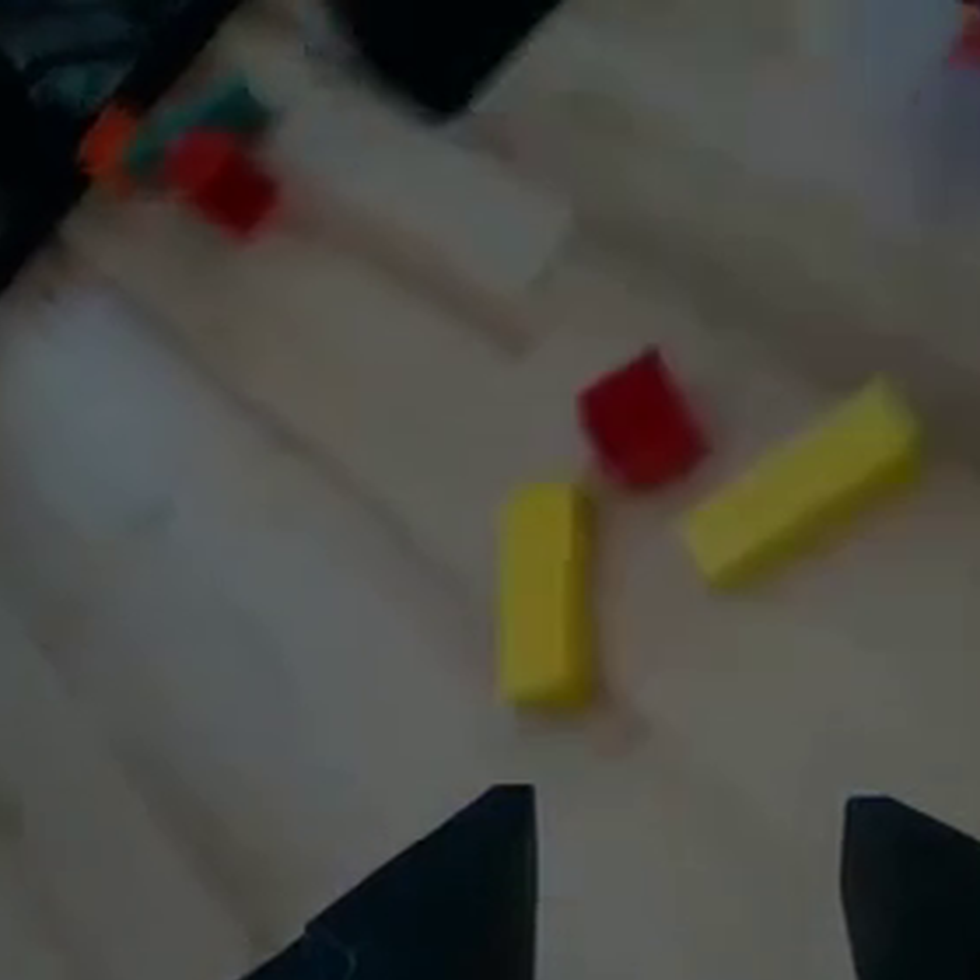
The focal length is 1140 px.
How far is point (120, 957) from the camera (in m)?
0.392
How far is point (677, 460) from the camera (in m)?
0.355
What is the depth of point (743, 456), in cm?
35.6
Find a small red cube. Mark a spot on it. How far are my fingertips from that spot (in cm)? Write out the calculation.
Where the fingertips would meet: at (708, 828), depth ~ 10.9 cm
Small red cube: at (642, 432), depth ~ 34.8 cm
Ahead = object depth - fingertip depth = 34.8 - 10.9 = 23.9 cm
Right of the fingertips ~ 0.3 cm
Down from the fingertips ~ -8.1 cm
Straight-line distance = sqrt(ahead**2 + right**2 + down**2) = sqrt(23.9**2 + 0.3**2 + (-8.1)**2) = 25.2 cm
